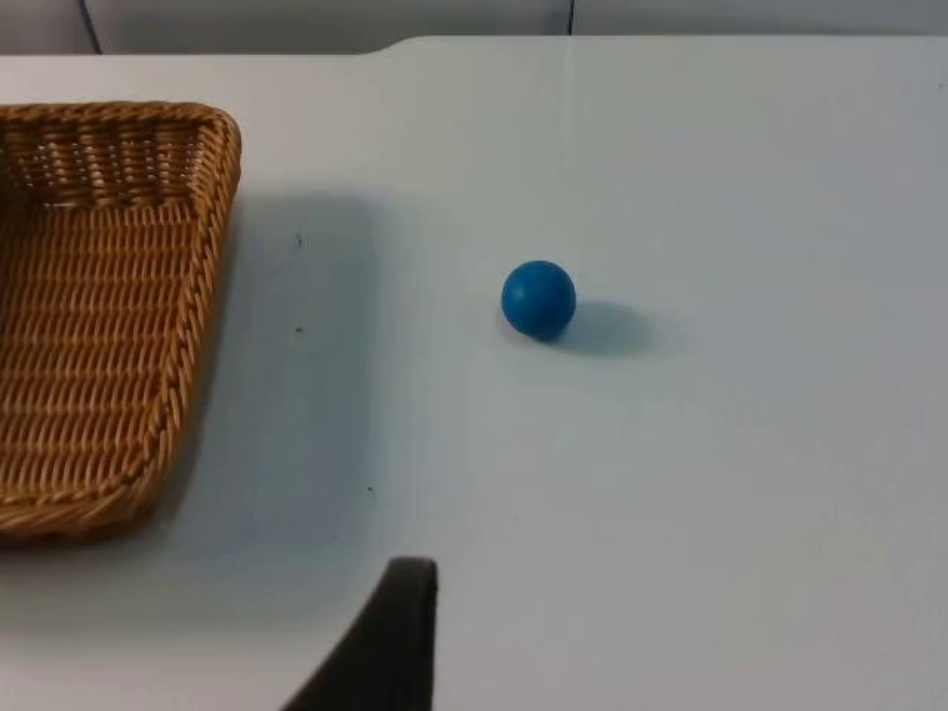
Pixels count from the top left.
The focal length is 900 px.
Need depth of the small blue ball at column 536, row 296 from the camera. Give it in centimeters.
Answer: Approximately 49.2 cm.
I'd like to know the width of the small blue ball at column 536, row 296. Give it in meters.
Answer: Approximately 0.044 m.
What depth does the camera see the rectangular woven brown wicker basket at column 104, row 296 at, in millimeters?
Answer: Approximately 532 mm.
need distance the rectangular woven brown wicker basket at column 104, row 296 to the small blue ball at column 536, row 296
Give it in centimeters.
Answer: Approximately 25.3 cm.
